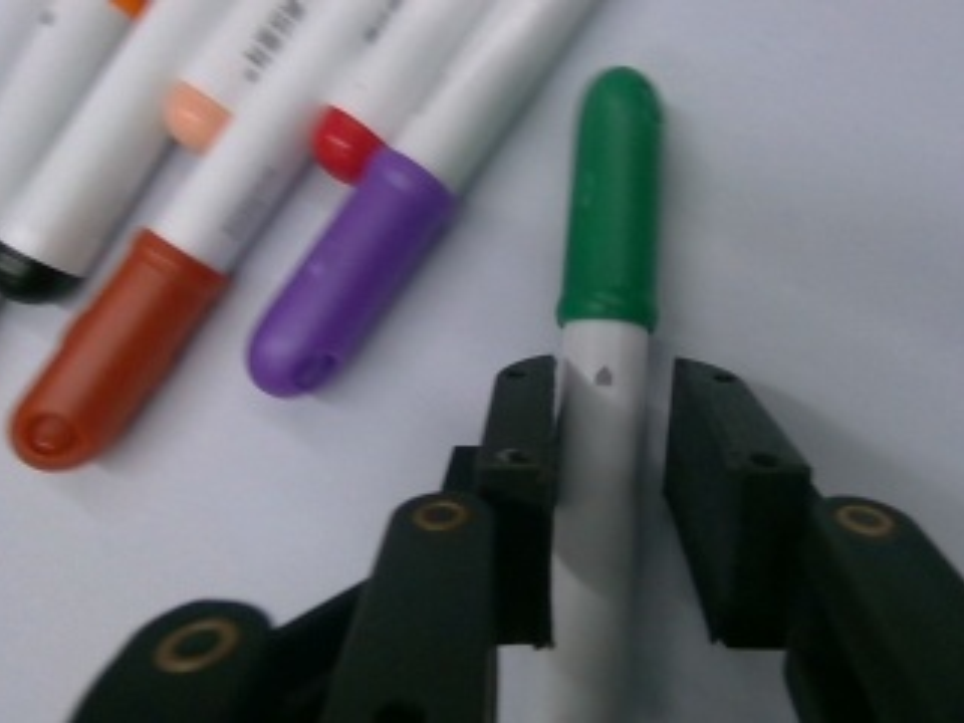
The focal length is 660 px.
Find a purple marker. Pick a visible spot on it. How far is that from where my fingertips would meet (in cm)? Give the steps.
Where the fingertips would meet: pixel (599, 399), depth: about 11.2 cm
Purple marker: pixel (372, 245), depth: about 11.5 cm
Forward = object depth - fingertip depth = 11.5 - 11.2 = 0.3 cm
Right of the fingertips: about -4.0 cm
Down from the fingertips: about -2.7 cm
Total distance = sqrt(forward^2 + right^2 + down^2) = sqrt(0.3^2 + (-4.0)^2 + (-2.7)^2) = 4.8 cm
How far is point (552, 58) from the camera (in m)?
0.127
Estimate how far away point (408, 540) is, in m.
0.065
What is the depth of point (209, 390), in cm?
12.9
